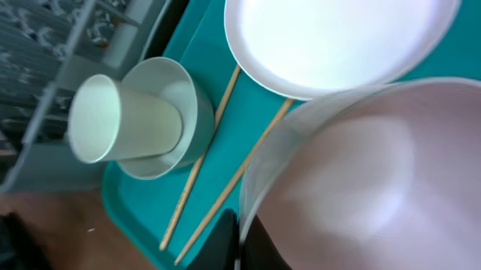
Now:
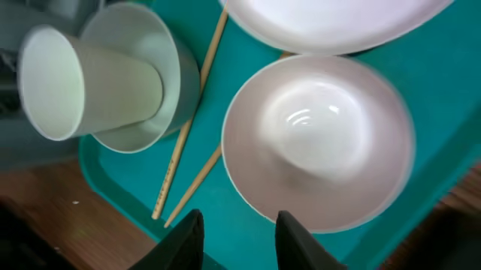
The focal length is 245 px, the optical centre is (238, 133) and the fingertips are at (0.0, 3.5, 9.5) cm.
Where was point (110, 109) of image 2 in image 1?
[137, 139]
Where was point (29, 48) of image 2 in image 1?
[84, 88]
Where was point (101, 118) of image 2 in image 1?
[129, 146]
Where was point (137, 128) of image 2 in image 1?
[156, 160]
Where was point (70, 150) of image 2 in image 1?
[93, 179]
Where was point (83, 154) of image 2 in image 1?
[105, 182]
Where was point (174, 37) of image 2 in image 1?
[195, 83]
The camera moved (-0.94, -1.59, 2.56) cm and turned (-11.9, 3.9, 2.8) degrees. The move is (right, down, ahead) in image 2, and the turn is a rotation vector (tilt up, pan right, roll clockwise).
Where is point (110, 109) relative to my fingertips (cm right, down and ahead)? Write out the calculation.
Match in image 1: (137, 139)
Lens distortion: small
Without the rotation = (137, 139) rotated by (11.9, -3.9, -2.8) degrees = (114, 93)
Shift in y = 93 - 109 = -16 px
Pixels from centre = 93 - 133 = -40 px
Depth = (focal length · move down - pixels from centre · move ahead) / shift = (245 · (-1.59) - (-40) · 2.56) / (-16) = (-389.55 - (-102.4)) / (-16) = -287.15 / (-16) = 17.9 cm
Right of the camera = (x - centre x) · depth / focal length = (110 - 238) · 17.9 / 245 = -9.4 cm
Down from the camera = (y - centre y) · depth / focal length = (109 - 133) · 17.9 / 245 = -1.8 cm
From the fingertips = (right, down, depth) - fingertips = (-9.4, -1.8, 17.9) - (0.0, 3.5, 9.5) = (-9.4, -5.3, 8.4) cm
Would the fingertips close on that exact spot? no
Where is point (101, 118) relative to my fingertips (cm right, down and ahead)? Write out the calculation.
Match in image 1: (129, 146)
Lens distortion: small
Without the rotation = (129, 146) rotated by (11.9, -3.9, -2.8) degrees = (107, 100)
Shift in y = 100 - 118 = -18 px
Pixels from centre = 100 - 133 = -33 px
Depth = (focal length · move down - pixels from centre · move ahead) / shift = (245 · (-1.59) - (-33) · 2.56) / (-18) = (-389.55 - (-84.48)) / (-18) = -305.07 / (-18) = 16.9 cm
Right of the camera = (x - centre x) · depth / focal length = (101 - 238) · 16.9 / 245 = -9.5 cm
Down from the camera = (y - centre y) · depth / focal length = (118 - 133) · 16.9 / 245 = -1.0 cm
From the fingertips = (right, down, depth) - fingertips = (-9.5, -1.0, 16.9) - (0.0, 3.5, 9.5) = (-9.5, -4.5, 7.4) cm
Would the fingertips close on that exact spot? no
